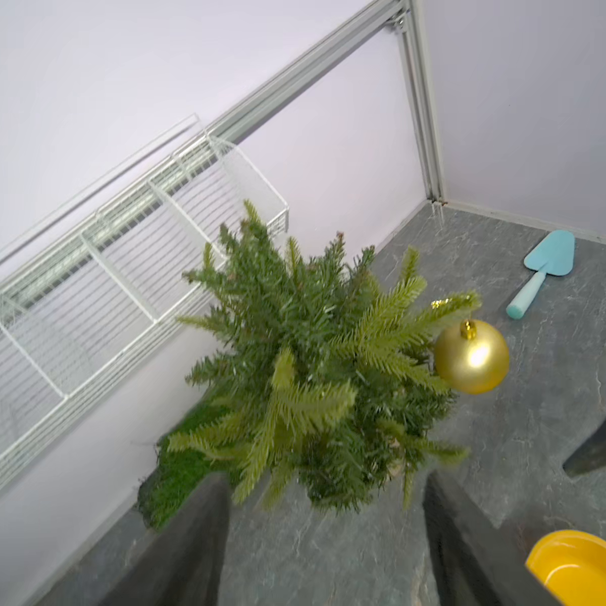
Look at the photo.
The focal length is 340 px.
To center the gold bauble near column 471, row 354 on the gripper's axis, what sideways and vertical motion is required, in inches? right: 4.7, then down: 2.8
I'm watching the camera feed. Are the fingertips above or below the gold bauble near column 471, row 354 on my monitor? below
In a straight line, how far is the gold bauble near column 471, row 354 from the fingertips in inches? 8.3
